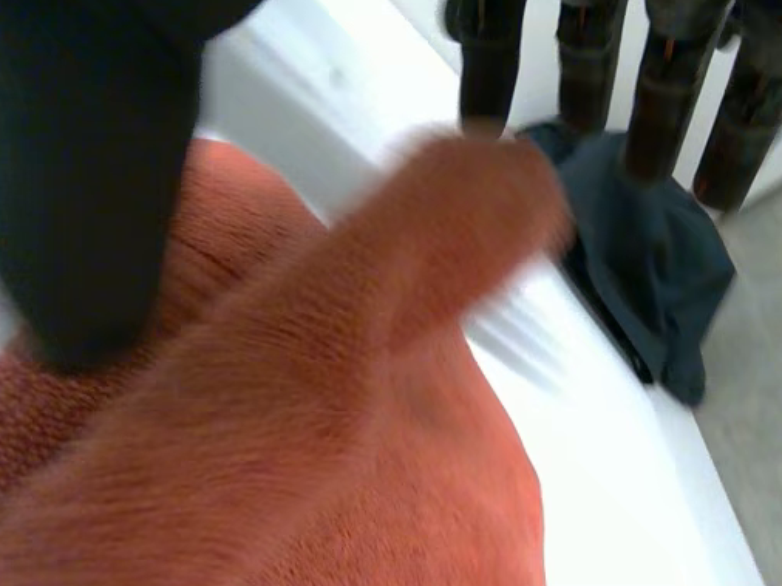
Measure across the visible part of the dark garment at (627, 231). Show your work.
Actual size: about 28.1 cm
Endpoints: (550, 122), (702, 338)
Size in pixels = sqrt((702 - 550)^2 + (338 - 122)^2) = 264 px
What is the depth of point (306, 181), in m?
0.30
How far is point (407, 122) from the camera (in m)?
0.44
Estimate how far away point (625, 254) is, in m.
0.59
